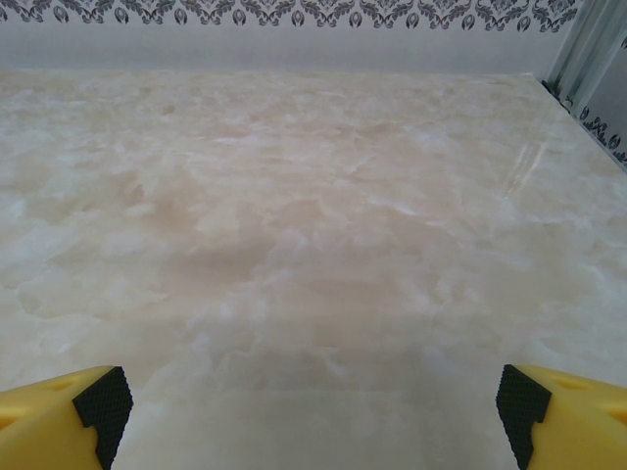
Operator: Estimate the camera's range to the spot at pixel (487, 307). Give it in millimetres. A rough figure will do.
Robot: ~209 mm
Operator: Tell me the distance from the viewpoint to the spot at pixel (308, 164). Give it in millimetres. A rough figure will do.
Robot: ~293 mm
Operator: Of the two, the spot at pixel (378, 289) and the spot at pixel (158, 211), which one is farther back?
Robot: The spot at pixel (158, 211)
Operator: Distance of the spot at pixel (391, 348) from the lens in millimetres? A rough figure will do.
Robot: ~191 mm
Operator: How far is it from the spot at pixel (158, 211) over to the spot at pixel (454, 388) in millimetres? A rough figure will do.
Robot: ~204 mm
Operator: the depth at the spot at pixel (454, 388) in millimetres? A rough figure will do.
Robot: ~178 mm
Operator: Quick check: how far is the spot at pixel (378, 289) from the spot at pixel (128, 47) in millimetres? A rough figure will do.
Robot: ~381 mm
